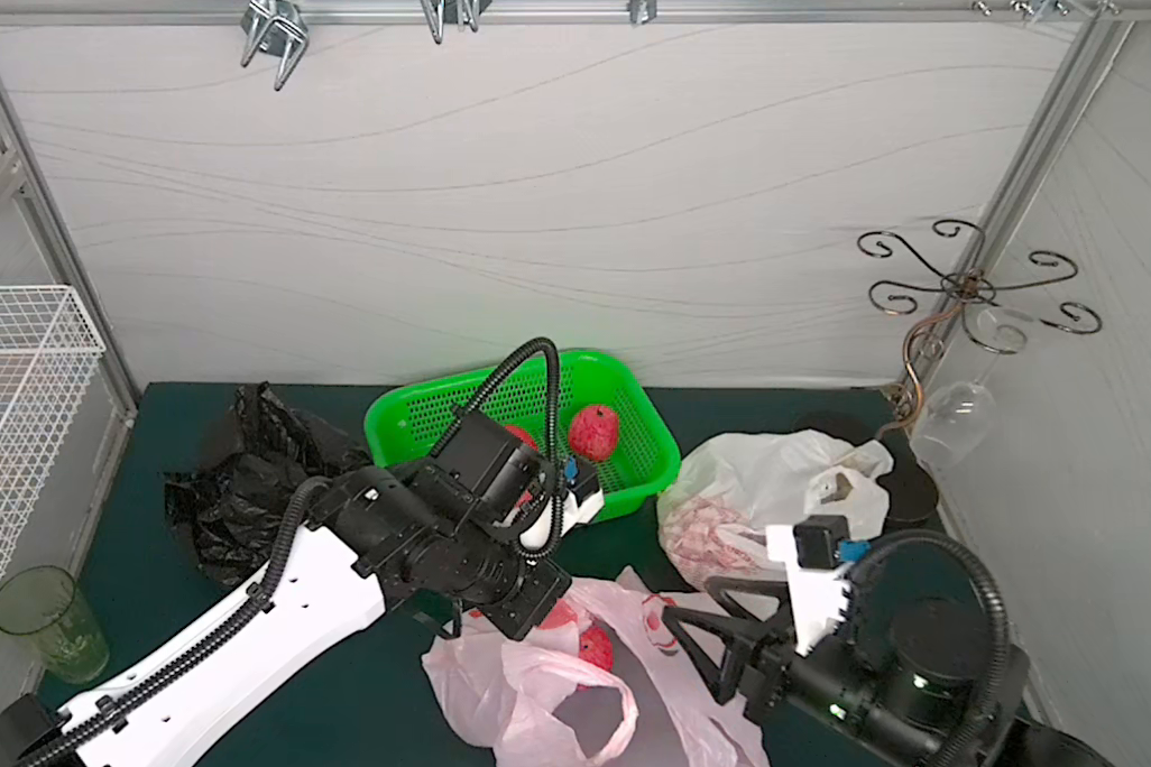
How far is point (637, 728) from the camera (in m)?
0.60
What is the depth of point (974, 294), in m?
0.90
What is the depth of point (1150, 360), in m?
0.82
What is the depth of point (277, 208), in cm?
104.5
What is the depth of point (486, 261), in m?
1.11
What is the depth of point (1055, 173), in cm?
97.0
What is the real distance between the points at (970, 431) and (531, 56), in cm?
63.3
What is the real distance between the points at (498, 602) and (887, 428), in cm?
69.0
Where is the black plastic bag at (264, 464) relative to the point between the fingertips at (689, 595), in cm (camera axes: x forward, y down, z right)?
32.6, -10.6, -42.7
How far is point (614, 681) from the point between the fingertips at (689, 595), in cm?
9.1
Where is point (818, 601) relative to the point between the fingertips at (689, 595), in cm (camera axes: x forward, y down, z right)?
-9.9, -1.1, 6.3
